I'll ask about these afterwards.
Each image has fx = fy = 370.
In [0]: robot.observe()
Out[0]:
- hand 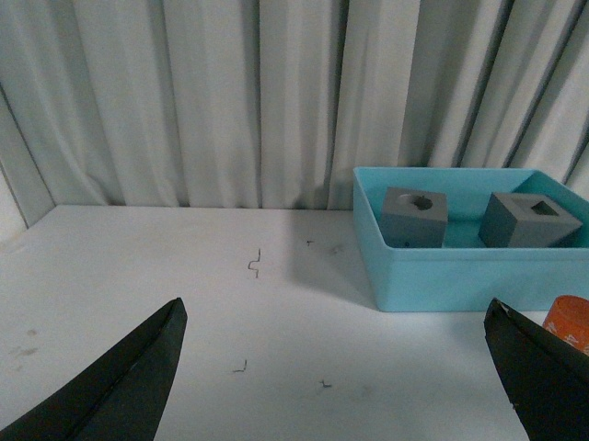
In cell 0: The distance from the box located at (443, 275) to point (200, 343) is 11.3 inches.
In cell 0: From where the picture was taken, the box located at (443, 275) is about 16.6 inches away.
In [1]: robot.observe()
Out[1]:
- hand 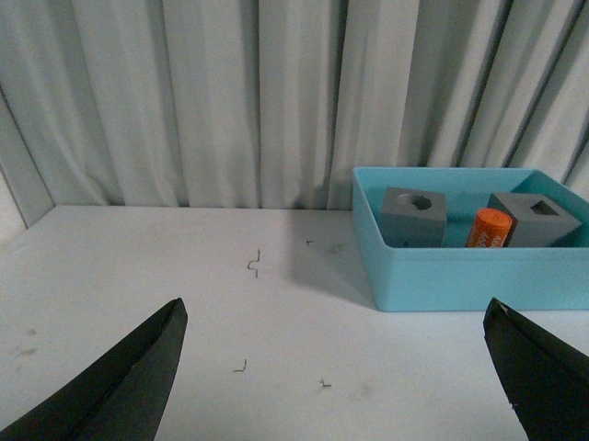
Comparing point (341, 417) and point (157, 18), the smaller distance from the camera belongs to point (341, 417).
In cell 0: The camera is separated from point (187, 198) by 26.5 inches.
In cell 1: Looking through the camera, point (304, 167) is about 25.1 inches away.
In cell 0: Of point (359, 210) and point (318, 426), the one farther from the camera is point (359, 210).
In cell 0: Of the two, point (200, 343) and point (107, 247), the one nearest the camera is point (200, 343).
